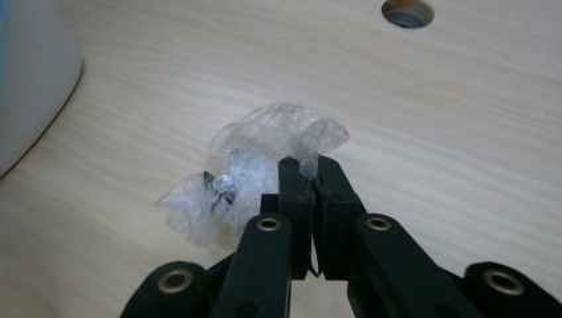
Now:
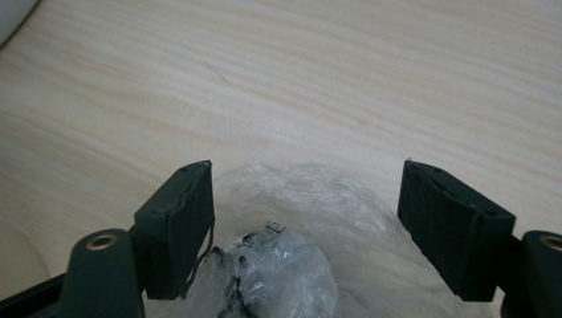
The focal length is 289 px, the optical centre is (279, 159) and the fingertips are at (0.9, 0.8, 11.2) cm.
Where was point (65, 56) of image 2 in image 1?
[87, 142]
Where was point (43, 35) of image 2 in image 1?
[71, 123]
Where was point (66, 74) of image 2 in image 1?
[87, 159]
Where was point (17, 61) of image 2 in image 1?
[51, 147]
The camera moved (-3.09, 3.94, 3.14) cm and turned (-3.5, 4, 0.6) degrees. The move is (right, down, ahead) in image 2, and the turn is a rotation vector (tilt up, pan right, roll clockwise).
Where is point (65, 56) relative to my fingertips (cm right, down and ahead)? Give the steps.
Match in image 1: (87, 142)
Lens distortion: small
Without the rotation = (87, 142) rotated by (3.5, -4, -0.6) degrees = (55, 125)
Parallax in y = 125 - 56 = 69 px
Pixels from centre = 125 - 159 = -34 px
Depth = (focal length · move down - pixels from centre · move ahead) / parallax = (289 · 3.94 - (-34) · 3.14) / 69 = (1138.66 - (-106.76)) / 69 = 1245.42 / 69 = 18.0 cm
Right of the camera ≈ -13.5 cm
Down from the camera ≈ -6.6 cm
From the fingertips = (right, down, depth) - fingertips = (-13.5, -6.6, 18.0) - (0.9, 0.8, 11.2) = (-14.4, -7.4, 6.8) cm
Between the fingers? no
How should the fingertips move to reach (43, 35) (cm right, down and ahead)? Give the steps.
Match in image 1: (71, 123)
Lens distortion: small
Without the rotation = (71, 123) rotated by (3.5, -4, -0.6) degrees = (36, 105)
Parallax in y = 105 - 35 = 70 px
Pixels from centre = 105 - 159 = -54 px
Depth = (focal length · move down - pixels from centre · move ahead) / parallax = (289 · 3.94 - (-54) · 3.14) / 70 = (1138.66 - (-169.56)) / 70 = 1308.22 / 70 = 18.7 cm
Right of the camera ≈ -15.5 cm
Down from the camera ≈ -8.2 cm
From the fingertips = (right, down, depth) - fingertips = (-15.5, -8.2, 18.7) - (0.9, 0.8, 11.2) = (-16.4, -9.0, 7.5) cm
Between the fingers? no
